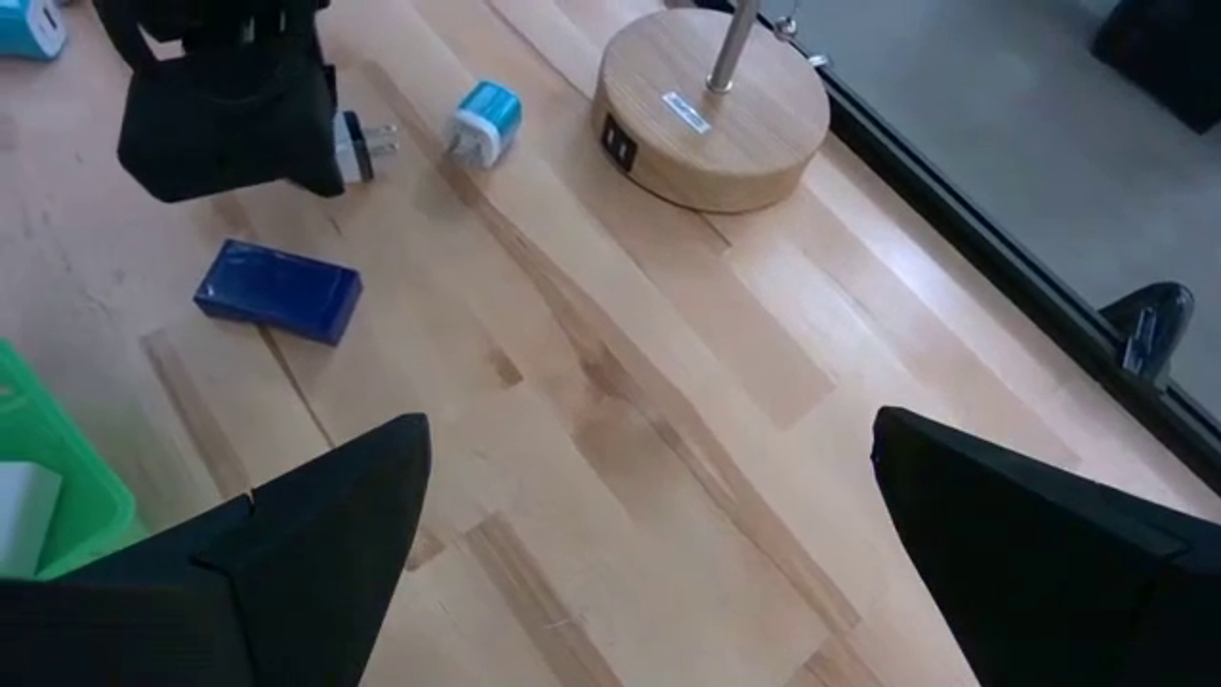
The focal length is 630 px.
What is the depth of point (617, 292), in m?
0.33
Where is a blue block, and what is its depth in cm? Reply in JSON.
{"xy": [290, 292], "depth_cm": 27.8}
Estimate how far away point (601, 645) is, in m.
0.25
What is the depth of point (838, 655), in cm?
26.4
